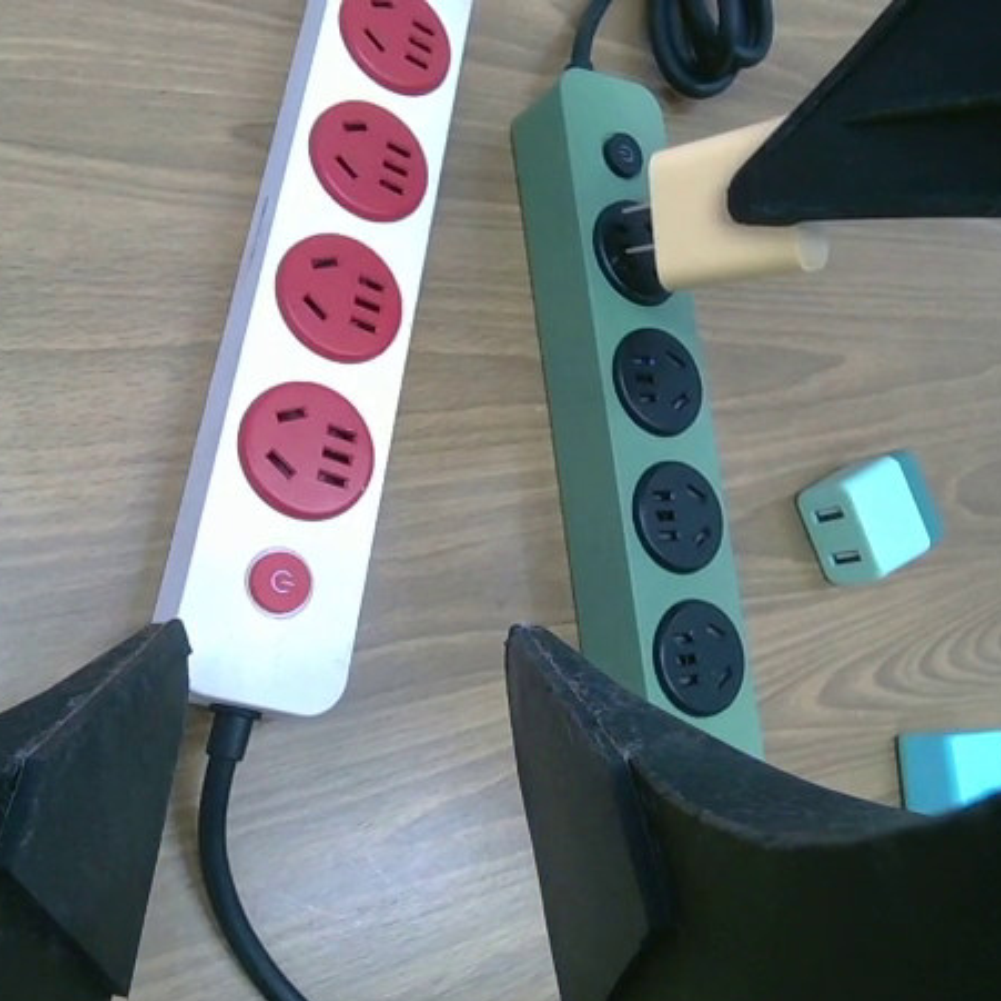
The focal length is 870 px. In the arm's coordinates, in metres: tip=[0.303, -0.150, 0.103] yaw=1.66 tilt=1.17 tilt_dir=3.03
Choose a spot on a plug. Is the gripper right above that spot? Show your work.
Plug: at (691, 218)
Spot straight below the gripper: (242, 672)
Offset right in the picture ≈ 0.118 m
Offset up in the picture ≈ 0.132 m
Picture right, in the arm's axes = (cos(yaw), sin(yaw)) = (cos(1.66), sin(1.66)) = (-0.089, 0.996)
Picture up, in the arm's axes = (-sin(yaw), cos(yaw)) = (-0.996, -0.089)
Move = offset right × picture right + offset up × picture up = 0.118 × (-0.089, 0.996) + 0.132 × (-0.996, -0.089) = (-0.142, 0.106) m
New position = tip + move = (0.303, -0.150) + (-0.142, 0.106) = (0.161, -0.044) m
Distance to move = √((-0.142)² + 0.106²) = 0.177 m
Lined up (within 0.02 m)? 0.177 ≥ 0.02, so no
